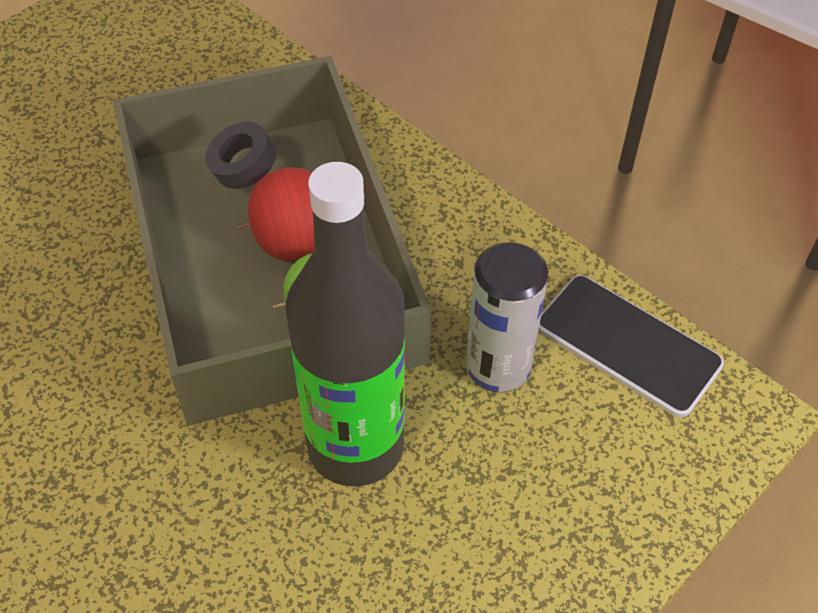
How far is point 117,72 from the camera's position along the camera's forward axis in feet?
3.537

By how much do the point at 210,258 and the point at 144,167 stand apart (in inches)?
5.10

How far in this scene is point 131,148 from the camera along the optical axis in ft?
3.077

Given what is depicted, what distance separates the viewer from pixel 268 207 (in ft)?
2.879

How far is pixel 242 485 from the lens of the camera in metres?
0.814

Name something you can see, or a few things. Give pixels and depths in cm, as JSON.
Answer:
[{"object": "bottle", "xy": [347, 339], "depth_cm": 65.7}]

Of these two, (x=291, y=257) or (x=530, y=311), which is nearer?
(x=530, y=311)

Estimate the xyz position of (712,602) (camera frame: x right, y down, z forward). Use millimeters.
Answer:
(433, 423, 1532)

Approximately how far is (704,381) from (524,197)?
3.761 ft

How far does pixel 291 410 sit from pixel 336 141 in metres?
0.293

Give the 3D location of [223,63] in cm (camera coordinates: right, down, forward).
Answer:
(-18.8, -24.7, 108.6)

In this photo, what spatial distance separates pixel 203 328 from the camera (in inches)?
35.19

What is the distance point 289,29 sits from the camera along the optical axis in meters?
2.245

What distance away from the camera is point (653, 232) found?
1.929 meters

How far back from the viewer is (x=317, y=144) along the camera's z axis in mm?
1017

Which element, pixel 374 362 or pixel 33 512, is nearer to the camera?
pixel 374 362

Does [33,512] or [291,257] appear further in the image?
[291,257]

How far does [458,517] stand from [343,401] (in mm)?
153
